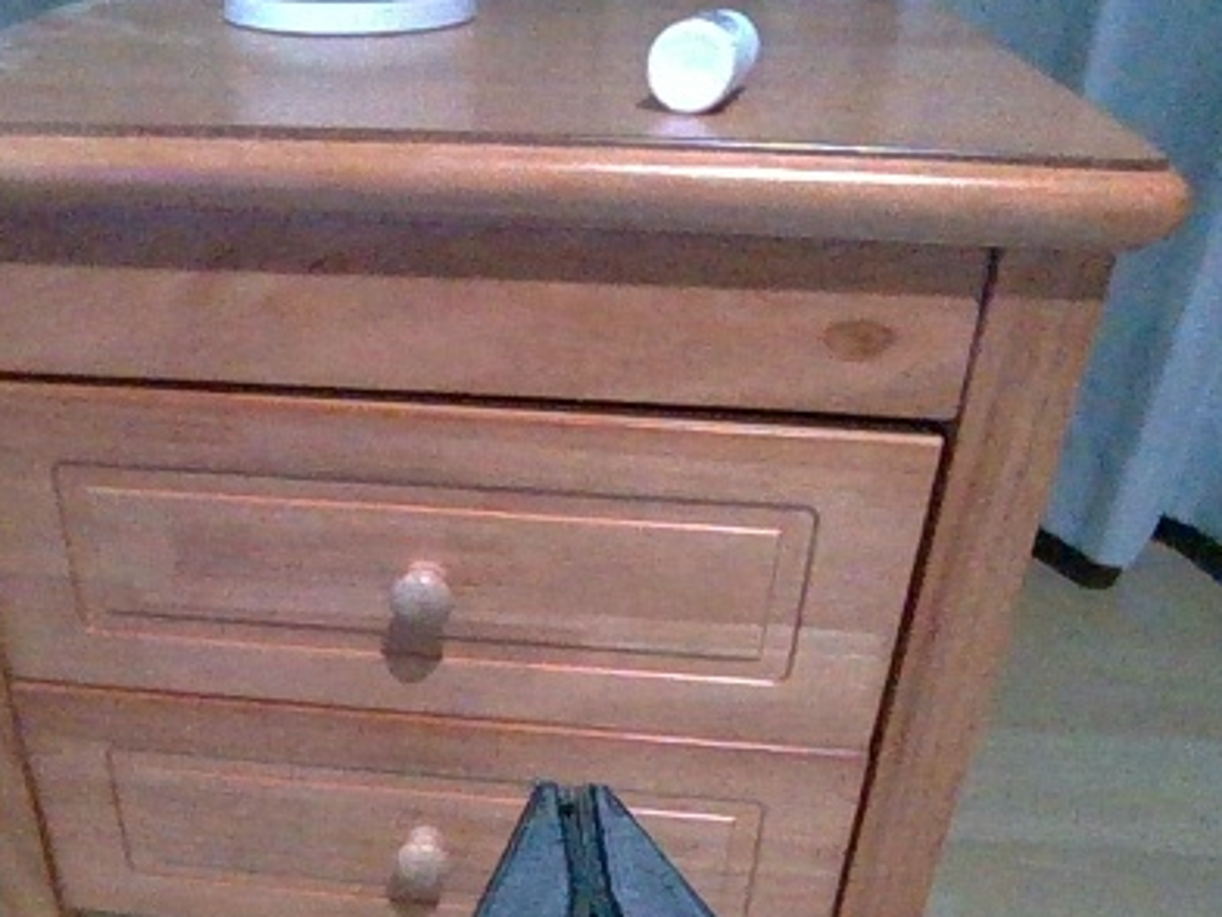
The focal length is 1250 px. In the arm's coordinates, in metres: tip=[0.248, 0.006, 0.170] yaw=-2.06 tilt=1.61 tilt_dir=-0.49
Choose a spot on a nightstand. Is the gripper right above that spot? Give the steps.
Nightstand: pixel (462, 179)
Going straight down, the gripper lands: below the picture
Gap right in the picture ≈ -0.009 m
Gap up in the picture ≈ 0.333 m
Picture right, in the arm's axes = (cos(yaw), sin(yaw)) = (cos(-2.06), sin(-2.06)) = (-0.470, -0.883)
Picture up, in the arm's axes = (-sin(yaw), cos(yaw)) = (0.883, -0.470)
Move = gap right * picture right + gap up * picture up = -0.009 * (-0.470, -0.883) + 0.333 * (0.883, -0.470) = (0.298, -0.149) m
Goal = tip + move = (0.248, 0.006) + (0.298, -0.149) = (0.546, -0.143) m
Length of the move = sqrt(0.298^2 + (-0.149)^2) = 0.333 m
Lined up (within 0.02 m)? 0.333 >= 0.02, so no
